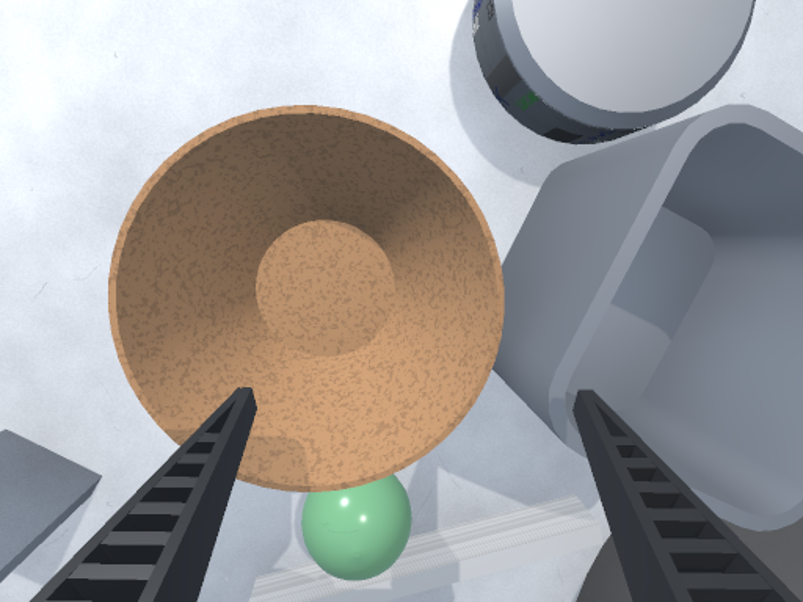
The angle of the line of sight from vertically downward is 9°.
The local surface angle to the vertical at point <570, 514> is 0°.
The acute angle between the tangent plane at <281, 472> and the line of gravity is 23°.
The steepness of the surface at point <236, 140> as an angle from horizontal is 67°.
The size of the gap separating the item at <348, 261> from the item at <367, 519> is 19 millimeters.
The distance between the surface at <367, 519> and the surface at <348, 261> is 91 millimeters.
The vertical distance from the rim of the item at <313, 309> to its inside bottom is 48 millimeters.
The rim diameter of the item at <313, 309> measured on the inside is 105 millimeters.
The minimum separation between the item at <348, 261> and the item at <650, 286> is 5 millimeters.
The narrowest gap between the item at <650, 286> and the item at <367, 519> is 54 millimeters.
